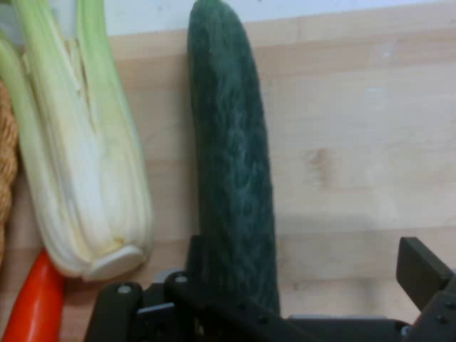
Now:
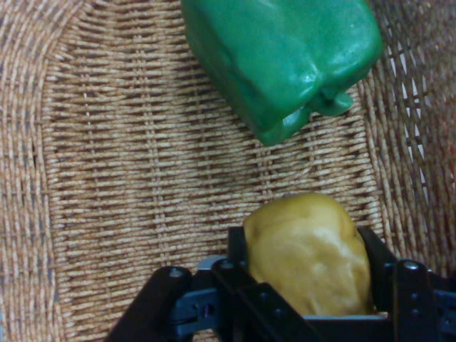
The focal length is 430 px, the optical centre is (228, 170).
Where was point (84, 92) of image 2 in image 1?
out of view
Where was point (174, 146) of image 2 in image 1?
out of view
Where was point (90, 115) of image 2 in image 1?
out of view
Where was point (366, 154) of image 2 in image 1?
out of view
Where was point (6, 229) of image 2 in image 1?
out of view
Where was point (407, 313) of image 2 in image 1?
on the gripper
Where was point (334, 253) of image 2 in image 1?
out of view
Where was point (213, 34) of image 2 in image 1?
out of view
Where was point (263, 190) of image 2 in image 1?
out of view
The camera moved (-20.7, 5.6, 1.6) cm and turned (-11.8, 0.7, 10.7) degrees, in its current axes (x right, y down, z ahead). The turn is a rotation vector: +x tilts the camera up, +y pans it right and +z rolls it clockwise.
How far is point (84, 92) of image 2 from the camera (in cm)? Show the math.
Match in image 1: out of view, so can't triangulate
Depth by eye: about 23.1 cm
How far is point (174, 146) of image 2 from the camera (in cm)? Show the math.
Match in image 1: out of view, so can't triangulate
Depth by eye: about 22.3 cm
